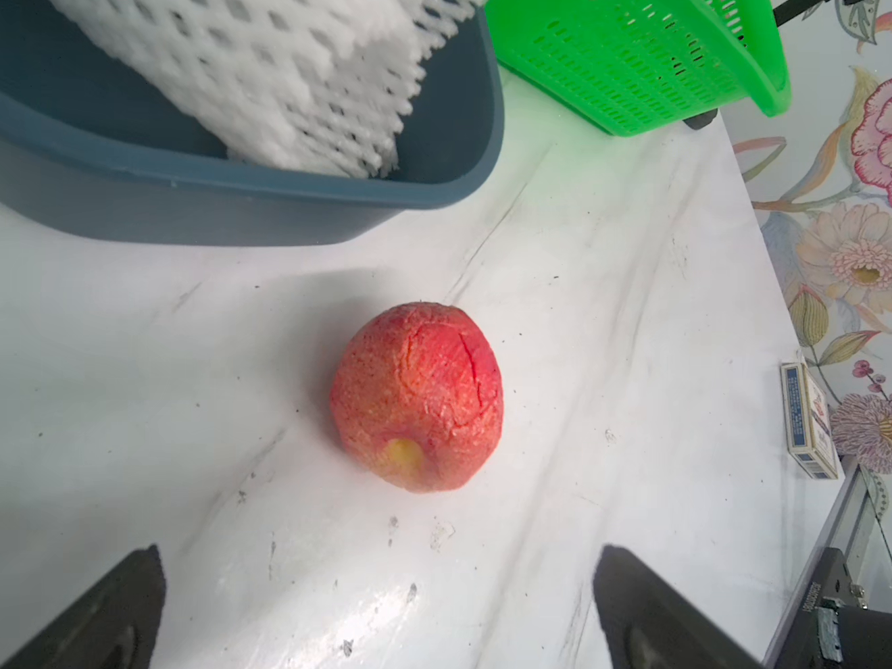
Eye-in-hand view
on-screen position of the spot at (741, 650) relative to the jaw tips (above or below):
below
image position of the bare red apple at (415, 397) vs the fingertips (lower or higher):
higher
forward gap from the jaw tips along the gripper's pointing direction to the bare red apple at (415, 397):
3 centimeters
